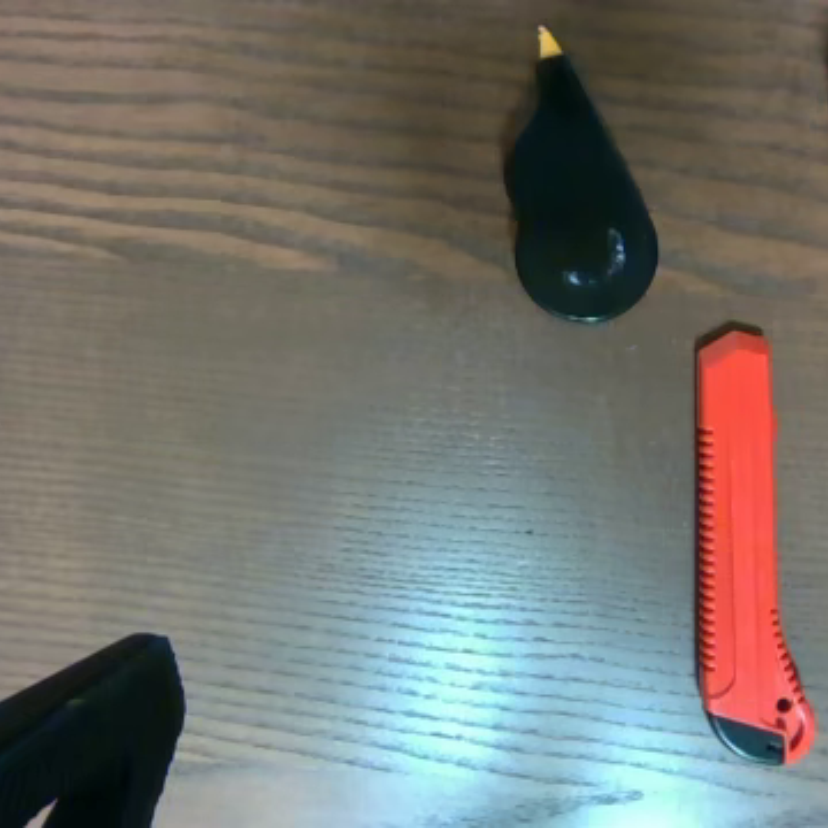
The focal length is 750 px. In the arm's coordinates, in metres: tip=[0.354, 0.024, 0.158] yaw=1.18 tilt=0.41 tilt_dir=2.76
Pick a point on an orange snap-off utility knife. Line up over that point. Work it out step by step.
Orange snap-off utility knife: at (757, 704)
Spot straight below the gripper: (519, 486)
Offset right in the image ≈ 0.081 m
Offset up in the image ≈ -0.071 m
Image right, in the arm's axes = (cos(yaw), sin(yaw)) = (cos(1.18), sin(1.18)) = (0.381, 0.925)
Image up, in the arm's axes = (-sin(yaw), cos(yaw)) = (-0.925, 0.381)
Move = offset right × image right + offset up × image up = 0.081 × (0.381, 0.925) + (-0.071) × (-0.925, 0.381) = (0.097, 0.048) m
Goal = tip + move = (0.354, 0.024) + (0.097, 0.048) = (0.451, 0.072) m
Length of the move = √(0.097² + 0.048²) = 0.108 m
Lined up before the move (within 0.02 m)? 0.108 ≥ 0.02, so no
